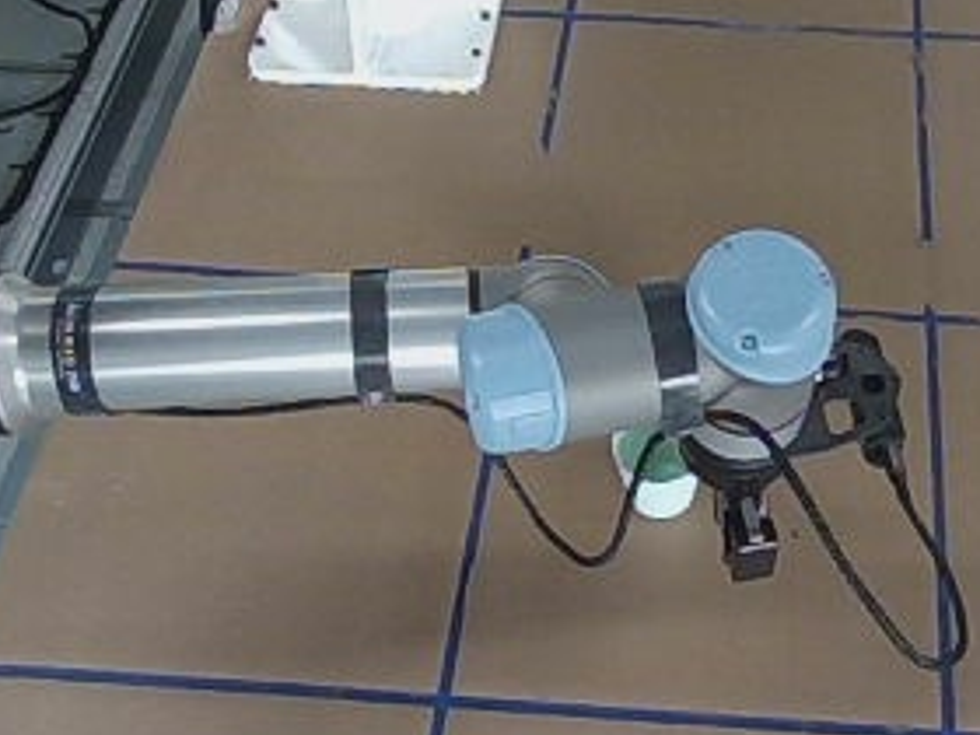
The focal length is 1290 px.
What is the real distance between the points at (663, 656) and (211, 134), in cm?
75.1
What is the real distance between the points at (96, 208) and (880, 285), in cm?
172.9
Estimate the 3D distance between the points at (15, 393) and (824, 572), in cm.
63.2
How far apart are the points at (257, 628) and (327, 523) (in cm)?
10.5
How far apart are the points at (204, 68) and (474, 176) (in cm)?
34.6
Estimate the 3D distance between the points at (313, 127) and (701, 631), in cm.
70.1
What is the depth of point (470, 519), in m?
1.117
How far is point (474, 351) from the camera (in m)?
0.647
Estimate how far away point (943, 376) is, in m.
1.202
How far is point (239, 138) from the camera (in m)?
1.368
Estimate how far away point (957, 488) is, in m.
1.136
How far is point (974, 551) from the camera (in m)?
1.098
